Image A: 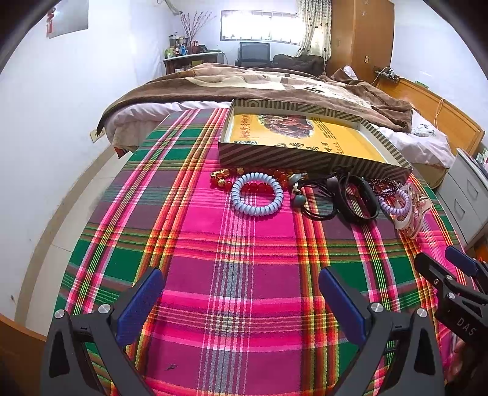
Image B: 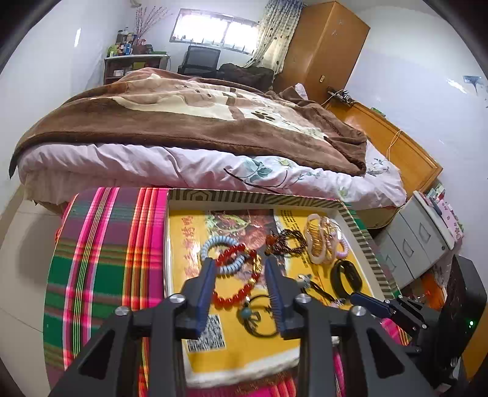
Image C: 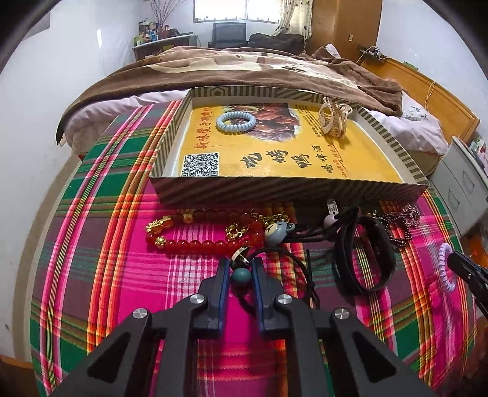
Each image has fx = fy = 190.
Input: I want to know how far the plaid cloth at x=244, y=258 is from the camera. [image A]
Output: 15.7 centimeters
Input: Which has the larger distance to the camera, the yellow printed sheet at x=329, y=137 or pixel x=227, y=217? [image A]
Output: the yellow printed sheet at x=329, y=137
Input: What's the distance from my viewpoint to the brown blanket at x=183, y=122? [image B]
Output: 56.0 centimeters
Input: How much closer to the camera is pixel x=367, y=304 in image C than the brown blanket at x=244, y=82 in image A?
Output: 72.2 centimeters
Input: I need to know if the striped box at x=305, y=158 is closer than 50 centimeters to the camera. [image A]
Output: yes
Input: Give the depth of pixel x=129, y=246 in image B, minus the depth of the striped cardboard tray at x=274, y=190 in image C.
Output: 5.1 centimeters
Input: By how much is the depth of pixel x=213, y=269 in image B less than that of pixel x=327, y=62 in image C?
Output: 101.1 centimeters
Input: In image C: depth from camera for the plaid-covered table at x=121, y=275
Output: 11.8 centimeters
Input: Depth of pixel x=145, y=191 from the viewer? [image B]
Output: 26.6 centimeters
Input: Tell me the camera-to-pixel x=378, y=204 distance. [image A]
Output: 17.9 centimeters
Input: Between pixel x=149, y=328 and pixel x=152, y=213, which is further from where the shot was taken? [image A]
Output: pixel x=152, y=213
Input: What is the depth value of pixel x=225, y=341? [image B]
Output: 15.8 centimeters
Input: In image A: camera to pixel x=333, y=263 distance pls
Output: 15.3 centimeters
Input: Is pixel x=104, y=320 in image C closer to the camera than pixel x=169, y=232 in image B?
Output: yes
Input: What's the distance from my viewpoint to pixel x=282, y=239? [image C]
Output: 13.1 centimeters
